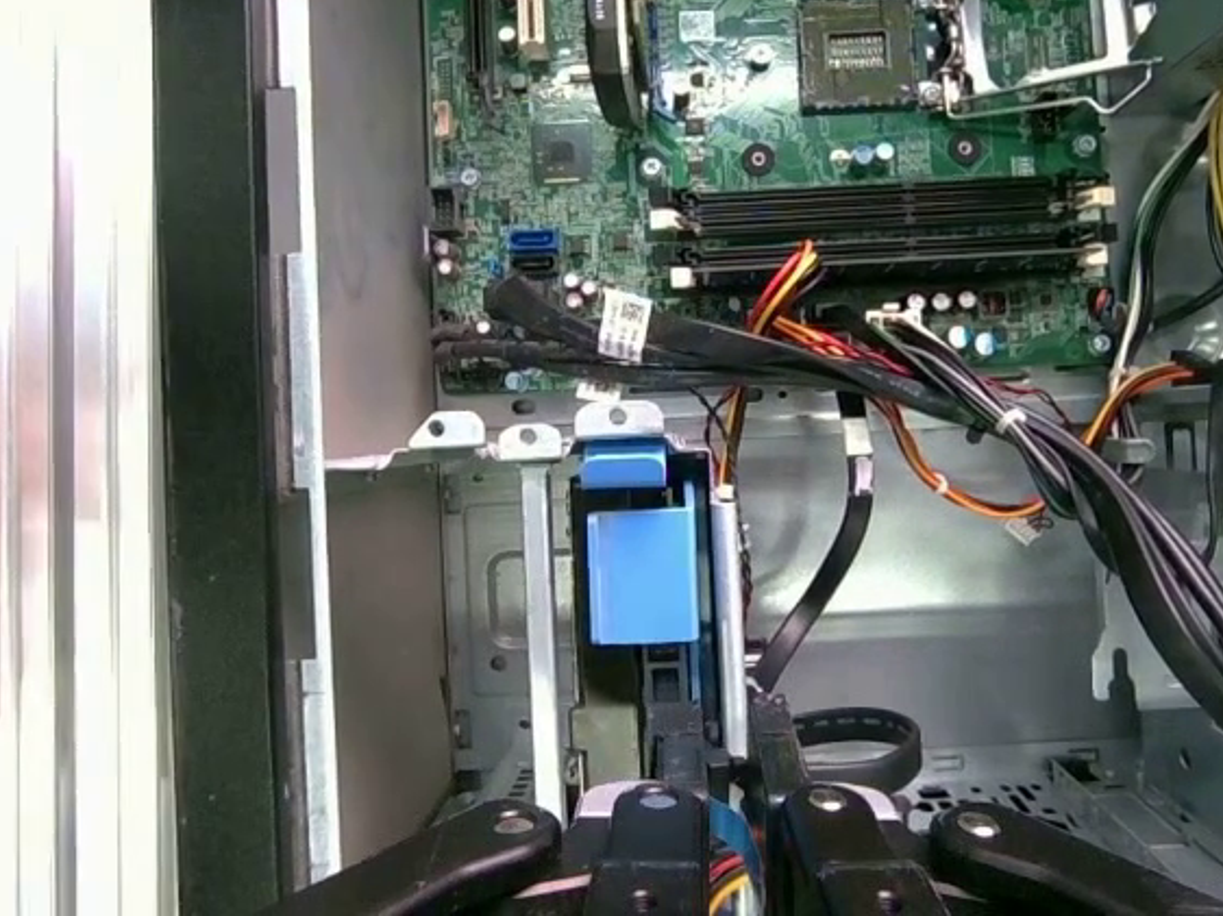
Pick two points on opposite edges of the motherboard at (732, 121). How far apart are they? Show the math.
Physical span ~ 24.2 cm
Endpoints: (429, 121), (1100, 121)
Apparent span = 1100 - 429 = 671 px
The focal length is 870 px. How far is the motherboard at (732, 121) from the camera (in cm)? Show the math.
Distance = focal length * physical span / apparent span = 870 * 24.2 / 671 = 31.4 cm
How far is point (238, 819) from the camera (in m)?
0.15
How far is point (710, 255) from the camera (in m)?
0.30
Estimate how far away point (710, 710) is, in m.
0.18
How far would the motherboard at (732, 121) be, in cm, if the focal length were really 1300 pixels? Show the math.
Distance = focal length * physical span / apparent span = 1300 * 24.2 / 671 = 46.9 cm
